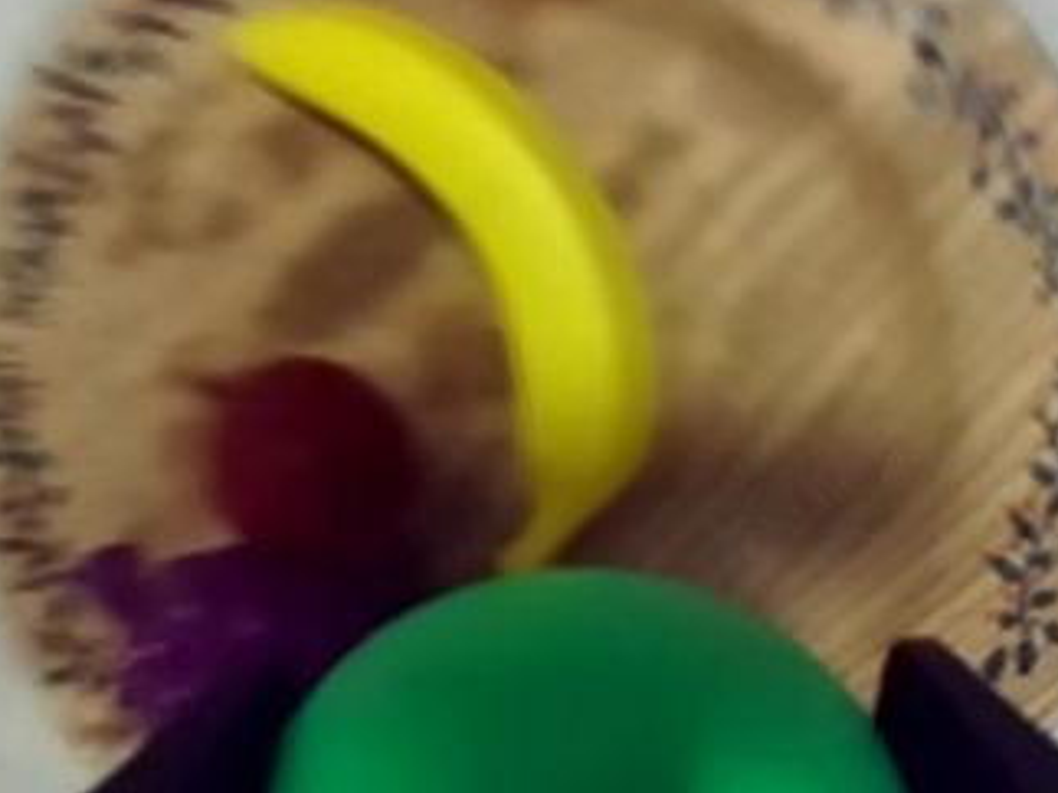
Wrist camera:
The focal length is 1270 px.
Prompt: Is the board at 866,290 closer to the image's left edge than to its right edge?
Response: no

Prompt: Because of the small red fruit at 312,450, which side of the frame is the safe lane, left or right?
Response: right

